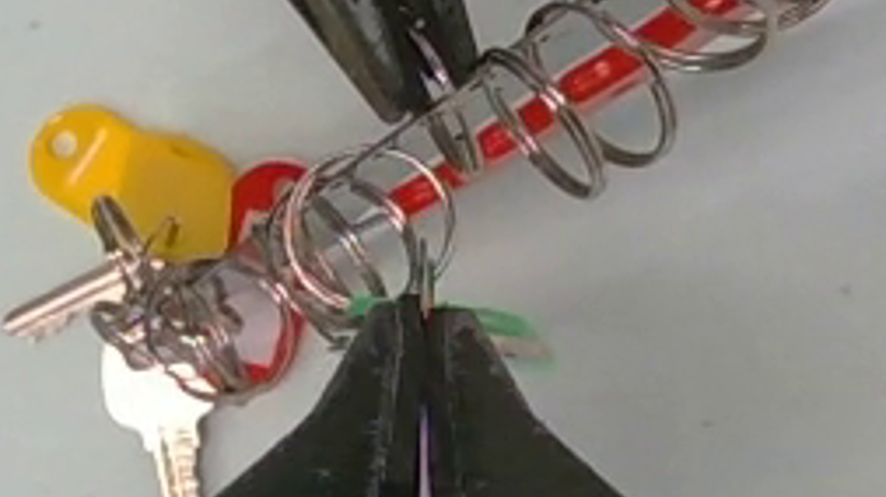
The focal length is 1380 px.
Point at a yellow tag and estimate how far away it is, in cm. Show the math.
Position in the image: (89, 152)
Edges: (31, 145), (229, 216)
Size in pixels = √((229 - 31)² + (216 - 145)²) = 210 px
Physical size ≈ 4.5 cm
Depth = focal length × physical size / size in pixels = 1380 × 4.5 / 210 = 29.6 cm
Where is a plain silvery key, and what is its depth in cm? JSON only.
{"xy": [145, 397], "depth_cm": 28.3}
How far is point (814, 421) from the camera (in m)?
0.29
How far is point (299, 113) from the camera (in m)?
0.29
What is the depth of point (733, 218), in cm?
29.3
